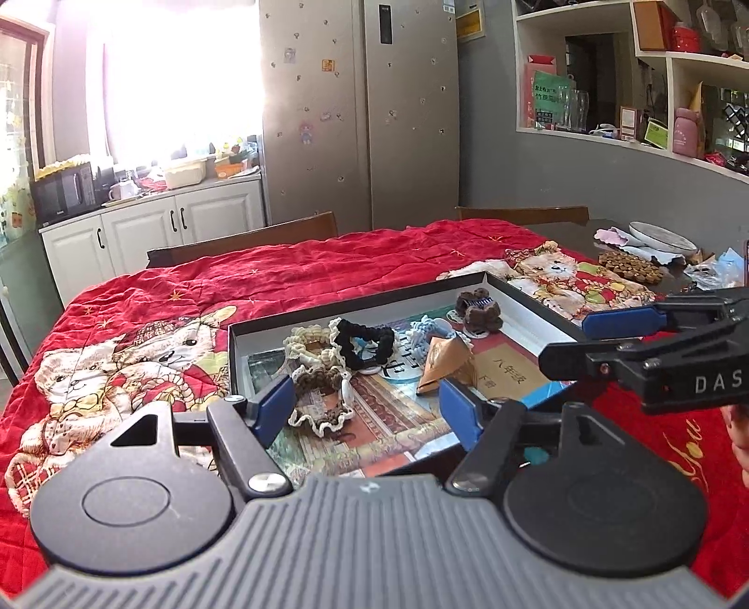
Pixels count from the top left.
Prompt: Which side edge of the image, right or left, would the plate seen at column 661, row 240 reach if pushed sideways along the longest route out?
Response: left

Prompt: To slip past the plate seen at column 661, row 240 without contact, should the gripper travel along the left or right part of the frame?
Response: left

